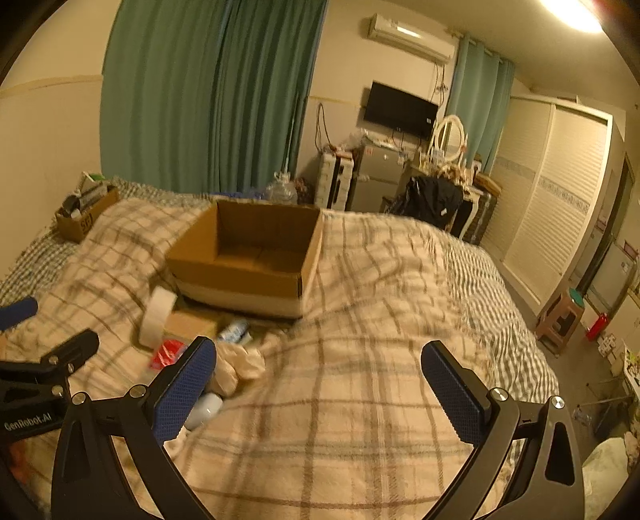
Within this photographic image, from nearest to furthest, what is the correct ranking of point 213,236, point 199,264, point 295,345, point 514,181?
point 295,345 < point 199,264 < point 213,236 < point 514,181

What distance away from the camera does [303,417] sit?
0.577 feet

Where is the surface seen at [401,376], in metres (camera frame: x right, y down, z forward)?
(0.079, 0.106, 0.216)

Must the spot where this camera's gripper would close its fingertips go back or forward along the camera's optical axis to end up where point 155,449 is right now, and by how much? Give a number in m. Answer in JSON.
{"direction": "back", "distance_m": 0.090}

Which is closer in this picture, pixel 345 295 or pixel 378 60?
pixel 345 295

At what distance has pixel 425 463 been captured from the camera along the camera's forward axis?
130 mm

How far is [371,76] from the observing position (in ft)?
5.93

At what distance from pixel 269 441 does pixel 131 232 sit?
0.46 m

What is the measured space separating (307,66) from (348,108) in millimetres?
597

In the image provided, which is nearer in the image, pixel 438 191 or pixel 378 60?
pixel 438 191

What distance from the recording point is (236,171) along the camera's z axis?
91.18 inches

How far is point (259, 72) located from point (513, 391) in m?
2.71

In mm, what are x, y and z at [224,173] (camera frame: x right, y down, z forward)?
(-984, -988, 2290)

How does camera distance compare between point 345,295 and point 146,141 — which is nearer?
point 345,295

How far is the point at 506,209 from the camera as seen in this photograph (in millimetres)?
2064

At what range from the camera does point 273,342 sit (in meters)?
0.34

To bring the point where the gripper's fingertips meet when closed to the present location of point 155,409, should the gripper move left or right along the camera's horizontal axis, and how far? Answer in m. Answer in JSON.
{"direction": "left", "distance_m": 0.051}

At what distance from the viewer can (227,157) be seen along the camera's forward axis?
2206 mm

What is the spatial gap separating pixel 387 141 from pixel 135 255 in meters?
2.40

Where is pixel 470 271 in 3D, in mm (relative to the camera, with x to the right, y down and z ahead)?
(397, 7, 563)

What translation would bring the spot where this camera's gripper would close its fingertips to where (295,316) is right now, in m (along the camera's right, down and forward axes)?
(-0.037, 0.035, 0.233)

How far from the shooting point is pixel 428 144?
7.100 feet

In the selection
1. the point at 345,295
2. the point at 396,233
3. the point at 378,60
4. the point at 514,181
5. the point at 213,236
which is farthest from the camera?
the point at 514,181

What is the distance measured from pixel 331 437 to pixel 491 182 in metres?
2.88

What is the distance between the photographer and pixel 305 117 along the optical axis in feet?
6.74

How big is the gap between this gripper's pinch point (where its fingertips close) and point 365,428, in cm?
10.0

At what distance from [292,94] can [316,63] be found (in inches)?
15.76
